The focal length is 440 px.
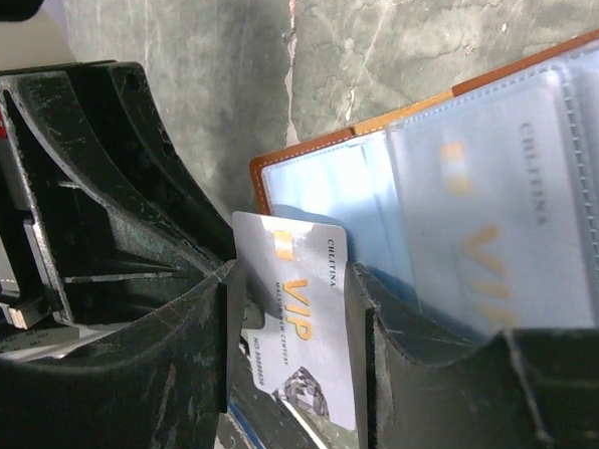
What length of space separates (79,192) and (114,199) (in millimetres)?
19

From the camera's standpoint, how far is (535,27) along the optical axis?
0.297ft

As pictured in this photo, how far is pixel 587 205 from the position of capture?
8.2 centimetres

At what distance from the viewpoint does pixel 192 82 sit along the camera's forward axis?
0.251 metres

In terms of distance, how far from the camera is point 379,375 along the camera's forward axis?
73 millimetres

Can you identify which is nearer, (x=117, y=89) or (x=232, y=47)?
(x=117, y=89)

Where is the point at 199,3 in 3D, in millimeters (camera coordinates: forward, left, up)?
(222, 51, 113)

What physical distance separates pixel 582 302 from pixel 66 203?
6.57 inches

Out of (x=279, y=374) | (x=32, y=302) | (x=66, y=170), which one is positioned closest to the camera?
(x=66, y=170)

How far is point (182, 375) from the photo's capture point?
0.080 m

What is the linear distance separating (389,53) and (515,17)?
3.9 cm

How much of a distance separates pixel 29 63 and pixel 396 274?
0.161 m

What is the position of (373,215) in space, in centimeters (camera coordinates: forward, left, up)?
(13.4, -2.3, 0.3)

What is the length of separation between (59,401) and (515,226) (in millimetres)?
89

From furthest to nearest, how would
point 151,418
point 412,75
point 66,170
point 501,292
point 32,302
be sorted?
point 32,302 > point 66,170 > point 412,75 > point 501,292 > point 151,418

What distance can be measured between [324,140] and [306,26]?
0.041m

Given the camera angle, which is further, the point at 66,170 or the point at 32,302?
the point at 32,302

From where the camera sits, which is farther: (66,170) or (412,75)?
(66,170)

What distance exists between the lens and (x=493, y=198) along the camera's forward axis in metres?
0.097

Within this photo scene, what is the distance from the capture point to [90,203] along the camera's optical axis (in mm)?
168

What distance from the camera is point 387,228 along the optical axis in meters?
0.129

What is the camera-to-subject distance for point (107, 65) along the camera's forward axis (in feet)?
0.575

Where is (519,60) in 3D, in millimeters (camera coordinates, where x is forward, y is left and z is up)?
(95, -49, 36)
